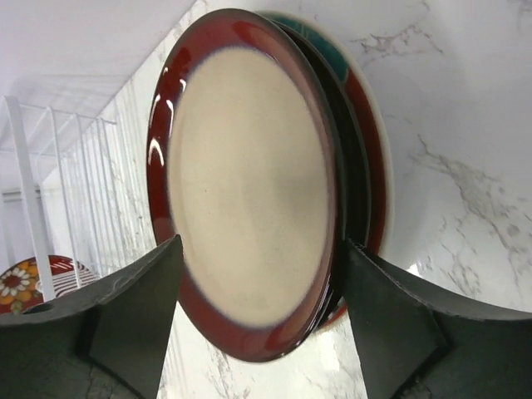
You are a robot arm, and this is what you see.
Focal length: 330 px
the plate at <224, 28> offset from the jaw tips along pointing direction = 11 cm
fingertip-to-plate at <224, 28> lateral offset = Left 2 cm
